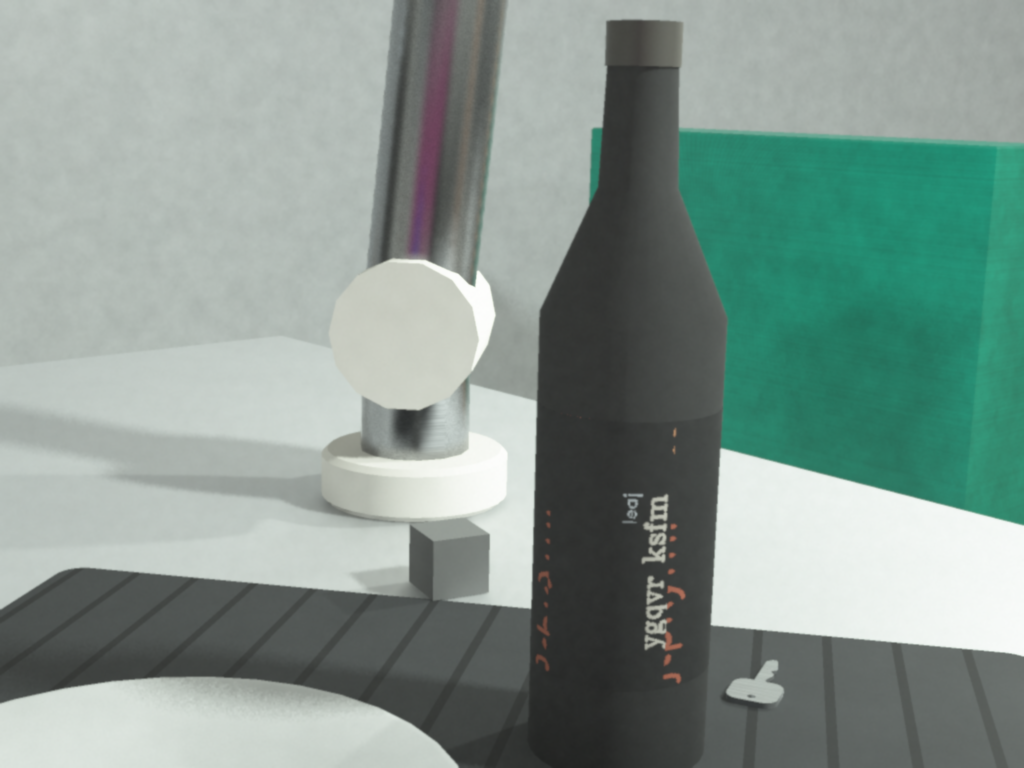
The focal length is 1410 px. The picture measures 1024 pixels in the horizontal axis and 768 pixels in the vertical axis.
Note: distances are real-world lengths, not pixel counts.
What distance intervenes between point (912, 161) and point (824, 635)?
1725mm

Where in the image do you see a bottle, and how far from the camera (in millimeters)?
[628, 445], 545 millimeters

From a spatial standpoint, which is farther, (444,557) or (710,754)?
(444,557)

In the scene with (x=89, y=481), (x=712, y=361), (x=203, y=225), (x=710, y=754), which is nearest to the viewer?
(x=712, y=361)

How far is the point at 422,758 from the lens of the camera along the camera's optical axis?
549mm

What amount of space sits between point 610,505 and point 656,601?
0.04 metres

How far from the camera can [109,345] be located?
3972 millimetres

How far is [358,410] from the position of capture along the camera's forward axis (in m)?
1.23

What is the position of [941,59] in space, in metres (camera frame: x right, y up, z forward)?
(1.561, 1.180, 5.144)

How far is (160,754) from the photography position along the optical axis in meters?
0.57

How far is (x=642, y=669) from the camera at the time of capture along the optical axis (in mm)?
564

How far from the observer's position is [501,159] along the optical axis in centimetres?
441.6

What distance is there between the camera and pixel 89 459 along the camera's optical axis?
105.0 centimetres

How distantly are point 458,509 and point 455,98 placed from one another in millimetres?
262

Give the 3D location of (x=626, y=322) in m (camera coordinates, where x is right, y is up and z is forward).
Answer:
(0.043, 0.023, 0.537)

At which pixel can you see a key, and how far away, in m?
[757, 689], 0.660 m

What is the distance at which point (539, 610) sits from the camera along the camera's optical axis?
1.910ft

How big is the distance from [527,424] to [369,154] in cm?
313.6

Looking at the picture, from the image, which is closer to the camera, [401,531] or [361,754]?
[361,754]
